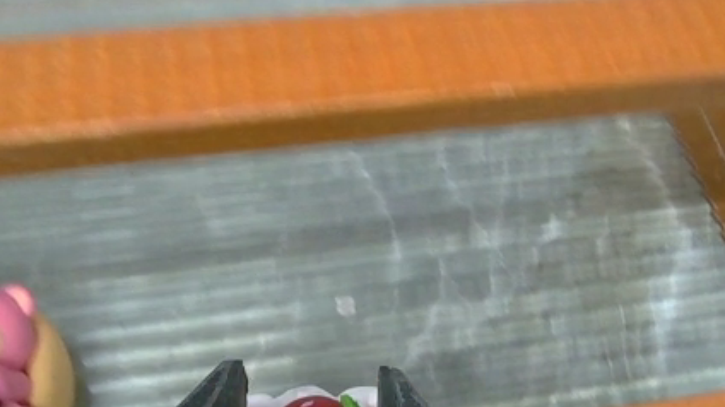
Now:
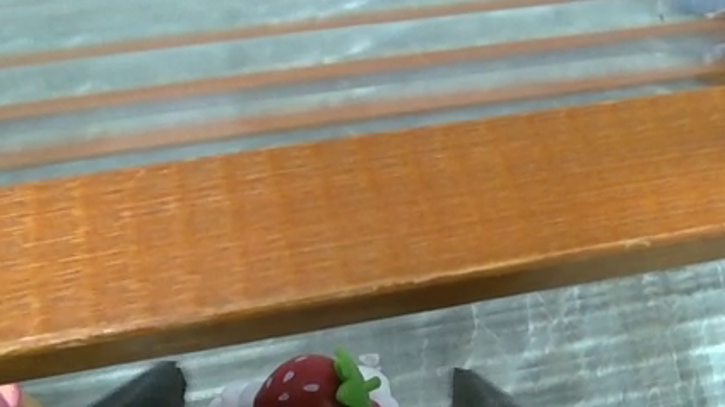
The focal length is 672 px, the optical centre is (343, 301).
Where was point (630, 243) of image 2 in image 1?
[498, 87]
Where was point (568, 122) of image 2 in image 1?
[462, 11]
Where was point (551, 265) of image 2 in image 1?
[440, 102]
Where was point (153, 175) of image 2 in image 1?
[156, 33]
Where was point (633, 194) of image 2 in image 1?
[505, 58]
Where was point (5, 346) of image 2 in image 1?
[47, 131]
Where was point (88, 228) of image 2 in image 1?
[108, 63]
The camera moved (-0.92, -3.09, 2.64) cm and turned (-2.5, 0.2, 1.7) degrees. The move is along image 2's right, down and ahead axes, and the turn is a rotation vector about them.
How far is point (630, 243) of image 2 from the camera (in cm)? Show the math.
Match in image 1: (498, 87)
Lens distortion: small
Without the rotation = (498, 87) rotated by (2.5, -0.2, -1.7) degrees = (491, 50)
Disparity in y = 50 − 243 = -193 px
Pixels from centre = 50 − 301 = -251 px
Depth = (focal length × move down − pixels from centre × move ahead) ÷ disparity = (672 × (-3.09) − (-251) × 2.64) ÷ (-193) = (-2076.48 − (-662.64)) ÷ (-193) = -1413.84 ÷ (-193) = 7.3 cm
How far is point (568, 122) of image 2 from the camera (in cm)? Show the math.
Match in image 1: (462, 11)
Lens distortion: small
Without the rotation = (462, 11) rotated by (2.5, -0.2, -1.7) degrees = (453, -28)
Disparity in y = -28 − 122 = -150 px
Pixels from centre = -28 − 301 = -329 px
Depth = (focal length × move down − pixels from centre × move ahead) ÷ disparity = (672 × (-3.09) − (-329) × 2.64) ÷ (-150) = (-2076.48 − (-868.56)) ÷ (-150) = -1207.92 ÷ (-150) = 8.1 cm
